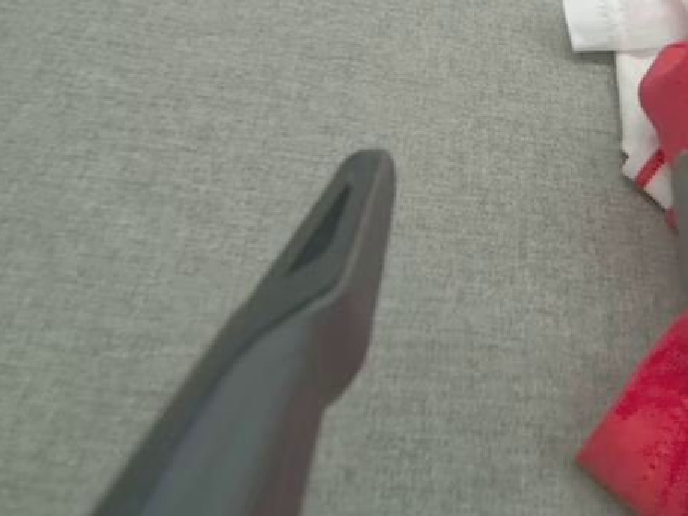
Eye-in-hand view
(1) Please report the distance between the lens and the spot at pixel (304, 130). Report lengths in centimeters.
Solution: 19.7 centimeters or so.
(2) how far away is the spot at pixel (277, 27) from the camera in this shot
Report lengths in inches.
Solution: Around 8.7 inches.
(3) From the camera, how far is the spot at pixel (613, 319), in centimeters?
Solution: Depth: 16.4 centimeters.
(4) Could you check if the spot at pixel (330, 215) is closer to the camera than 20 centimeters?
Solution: yep
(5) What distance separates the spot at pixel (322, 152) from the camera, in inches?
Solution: Estimated at 7.6 inches.
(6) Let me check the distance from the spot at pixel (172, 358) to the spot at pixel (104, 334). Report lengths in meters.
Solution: About 0.014 meters apart.
